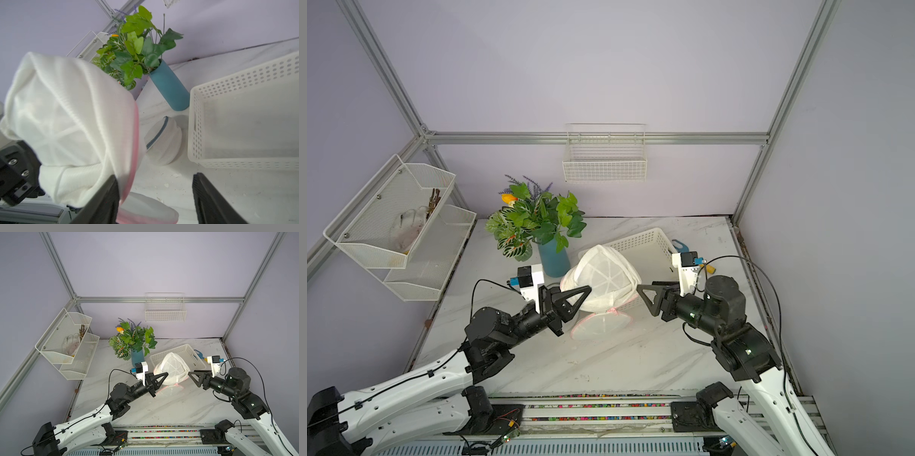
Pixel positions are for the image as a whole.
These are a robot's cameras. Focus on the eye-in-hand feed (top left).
### Straight-line distance, gripper fingertips to the bag at <69, 124>? Answer in a sentence.
I'd put it at 3.1 inches.

### What's the along-axis gap between the gripper tips and the blue zipper at <159, 134>? Tell me briefly.
About 11.0 inches along the axis.

### Looking down from my wrist, is the blue zipper at <159, 134> off to my left?
Nope

